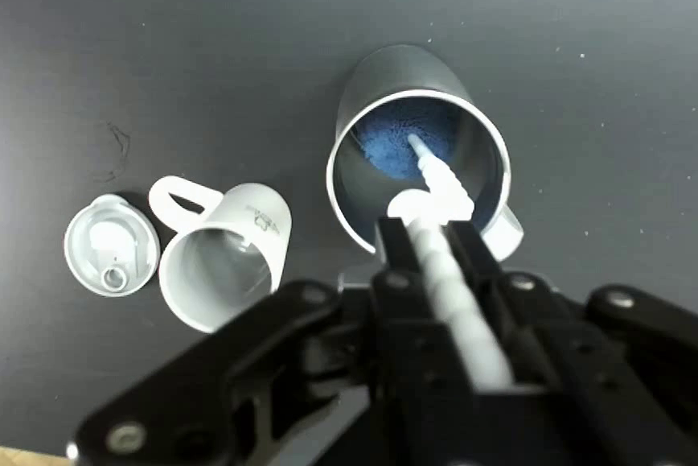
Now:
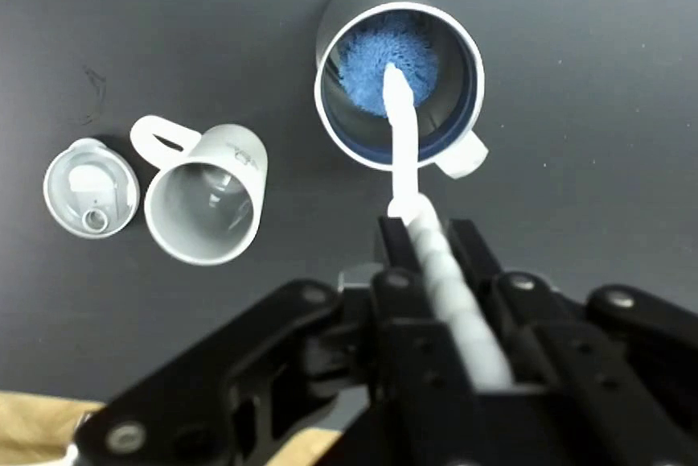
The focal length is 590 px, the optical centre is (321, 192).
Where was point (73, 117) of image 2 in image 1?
[96, 174]
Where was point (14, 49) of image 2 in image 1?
[42, 106]
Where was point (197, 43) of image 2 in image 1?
[222, 101]
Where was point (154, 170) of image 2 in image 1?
[172, 232]
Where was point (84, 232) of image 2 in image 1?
[103, 290]
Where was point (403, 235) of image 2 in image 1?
on the gripper
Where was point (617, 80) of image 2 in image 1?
[665, 146]
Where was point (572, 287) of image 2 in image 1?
hidden
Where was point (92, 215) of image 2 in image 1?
[111, 273]
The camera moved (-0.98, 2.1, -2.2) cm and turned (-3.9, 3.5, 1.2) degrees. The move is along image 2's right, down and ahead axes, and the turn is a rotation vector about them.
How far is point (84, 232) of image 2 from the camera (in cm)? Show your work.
In image 1: (103, 290)
Lens distortion: small
With the camera's turn undone = (103, 290) rotated by (3.9, -3.5, -1.2) degrees = (65, 256)
Disparity in y = 256 − 232 = 24 px
Pixels from centre = 256 − 192 = 64 px
Depth = (focal length × move down − pixels from centre × move ahead) ÷ disparity = (590 × 2.1 − 64 × (-2.2)) ÷ 24 = (1239 − (-140.8)) ÷ 24 = 1379.8 ÷ 24 = 57.5 cm
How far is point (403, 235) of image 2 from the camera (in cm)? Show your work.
In image 1: it moves with the camera, so can't triangulate
Depth ≈ 15.6 cm
